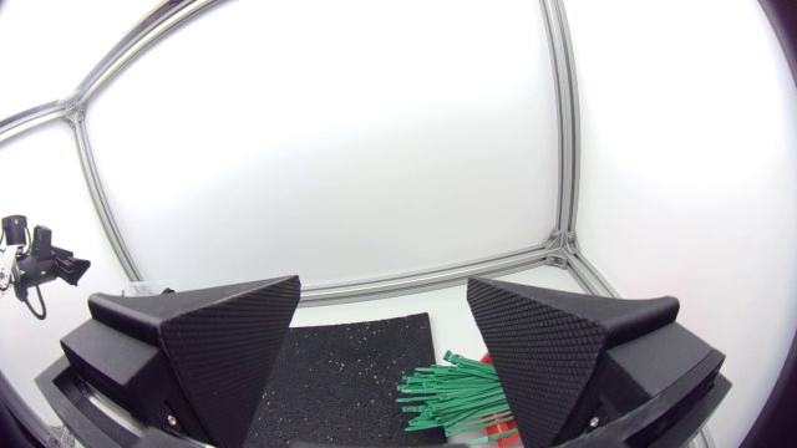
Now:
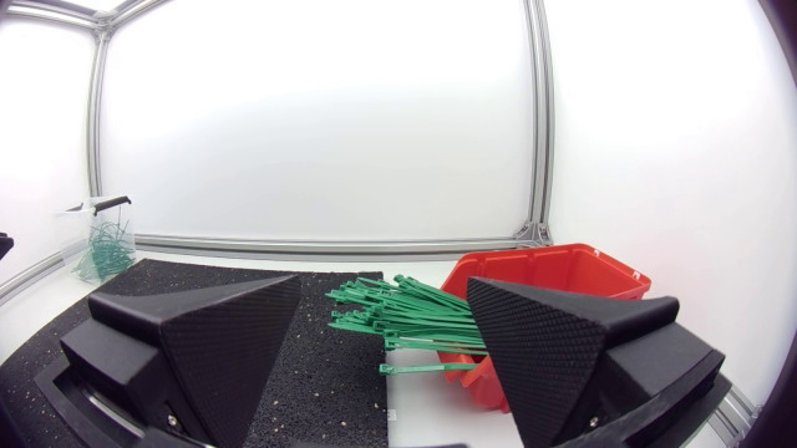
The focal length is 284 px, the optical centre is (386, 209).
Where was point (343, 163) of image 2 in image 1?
[368, 209]
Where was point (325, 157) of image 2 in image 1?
[349, 206]
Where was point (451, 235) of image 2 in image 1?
[483, 253]
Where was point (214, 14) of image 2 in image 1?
[181, 71]
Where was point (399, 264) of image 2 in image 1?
[439, 293]
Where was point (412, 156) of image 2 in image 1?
[437, 189]
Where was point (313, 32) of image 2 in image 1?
[299, 74]
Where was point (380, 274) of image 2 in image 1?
[426, 315]
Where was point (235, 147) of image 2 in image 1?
[255, 211]
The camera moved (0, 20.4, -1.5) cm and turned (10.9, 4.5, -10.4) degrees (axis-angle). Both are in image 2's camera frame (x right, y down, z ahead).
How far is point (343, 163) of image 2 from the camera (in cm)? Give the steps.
Same point in image 1: (368, 209)
Lens distortion: small
Without the rotation = (368, 209) rotated by (-10.9, -4.5, 10.4) degrees = (340, 258)
Disparity in y = 258 − 163 = 95 px
Pixels from centre = 258 − 209 = 49 px
Depth = (focal length × move down − pixels from centre × move ahead) / disparity = (284 × 20.4 − 49 × (-1.5)) / 95 = (5793.6 − (-73.5)) / 95 = 5867.1 / 95 = 61.8 cm
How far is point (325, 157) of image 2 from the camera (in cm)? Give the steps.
Same point in image 1: (349, 206)
Lens distortion: small
Without the rotation = (349, 206) rotated by (-10.9, -4.5, 10.4) degrees = (322, 252)
Disparity in y = 252 − 157 = 95 px
Pixels from centre = 252 − 209 = 43 px
Depth = (focal length × move down − pixels from centre × move ahead) / disparity = (284 × 20.4 − 43 × (-1.5)) / 95 = (5793.6 − (-64.5)) / 95 = 5858.1 / 95 = 61.7 cm
